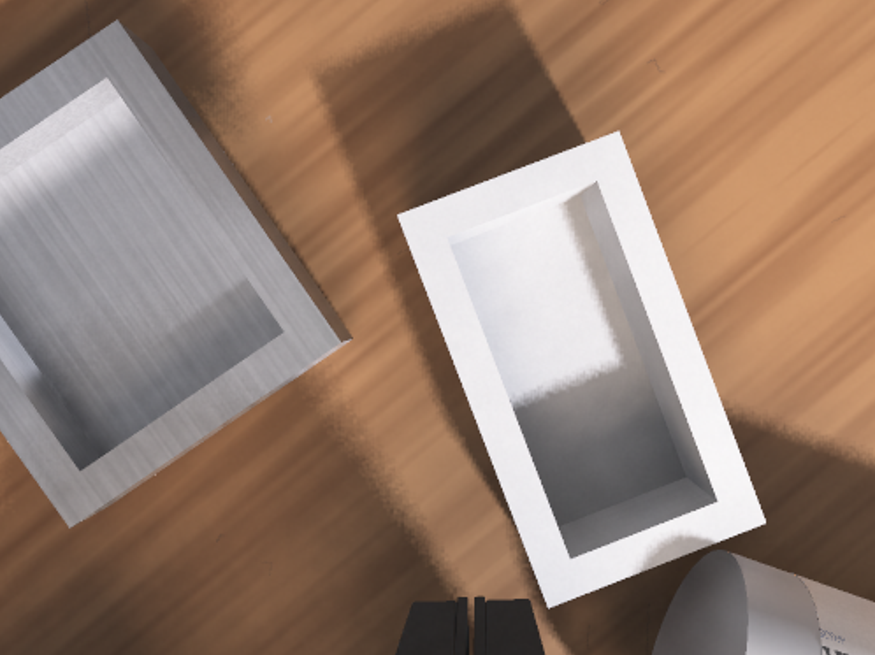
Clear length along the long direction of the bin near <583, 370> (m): 0.07 m
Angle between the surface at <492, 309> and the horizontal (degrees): 0 deg
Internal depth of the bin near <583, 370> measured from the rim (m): 0.03 m
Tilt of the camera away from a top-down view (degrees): 2 deg
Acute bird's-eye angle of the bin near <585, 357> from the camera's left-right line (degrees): 69 deg
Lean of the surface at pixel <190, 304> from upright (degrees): 90 deg
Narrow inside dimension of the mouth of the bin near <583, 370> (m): 0.03 m
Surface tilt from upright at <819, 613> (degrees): 27 deg
